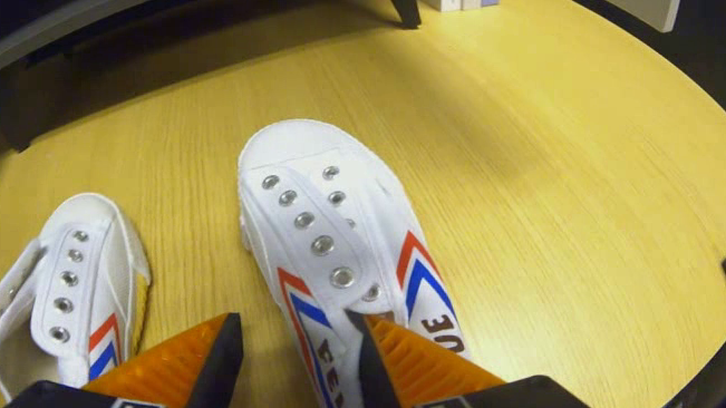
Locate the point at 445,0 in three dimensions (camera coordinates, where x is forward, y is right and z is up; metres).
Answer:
(0.360, 0.115, 0.271)

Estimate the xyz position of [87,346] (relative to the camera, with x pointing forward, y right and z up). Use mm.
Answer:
(110, -114, -78)

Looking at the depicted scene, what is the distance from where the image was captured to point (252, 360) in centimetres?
17.0

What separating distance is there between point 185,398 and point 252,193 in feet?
0.348

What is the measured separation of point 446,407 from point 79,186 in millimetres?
313

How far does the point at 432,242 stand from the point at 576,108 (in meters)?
0.206

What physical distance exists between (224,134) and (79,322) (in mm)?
198

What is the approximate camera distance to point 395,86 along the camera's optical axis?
11.42 inches

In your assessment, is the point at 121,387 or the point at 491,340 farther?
the point at 491,340

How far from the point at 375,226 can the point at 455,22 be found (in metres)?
0.333

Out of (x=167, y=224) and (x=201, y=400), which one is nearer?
(x=201, y=400)

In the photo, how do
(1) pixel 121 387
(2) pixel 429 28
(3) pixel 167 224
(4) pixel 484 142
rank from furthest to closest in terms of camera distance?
(2) pixel 429 28 > (4) pixel 484 142 > (3) pixel 167 224 > (1) pixel 121 387

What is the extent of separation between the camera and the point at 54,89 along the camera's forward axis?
1.069 feet

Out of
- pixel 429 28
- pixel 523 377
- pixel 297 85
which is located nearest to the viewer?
pixel 523 377

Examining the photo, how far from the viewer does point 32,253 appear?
13.7 centimetres

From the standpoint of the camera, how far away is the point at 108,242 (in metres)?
0.159

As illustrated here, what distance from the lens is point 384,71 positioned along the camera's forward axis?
0.303m

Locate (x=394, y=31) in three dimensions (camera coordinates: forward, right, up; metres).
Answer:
(0.344, 0.042, 0.208)

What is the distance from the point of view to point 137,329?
0.155m

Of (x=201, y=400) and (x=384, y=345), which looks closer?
(x=201, y=400)

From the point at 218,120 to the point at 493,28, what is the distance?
1.077 ft

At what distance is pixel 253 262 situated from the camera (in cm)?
20.3

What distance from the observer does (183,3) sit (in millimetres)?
431
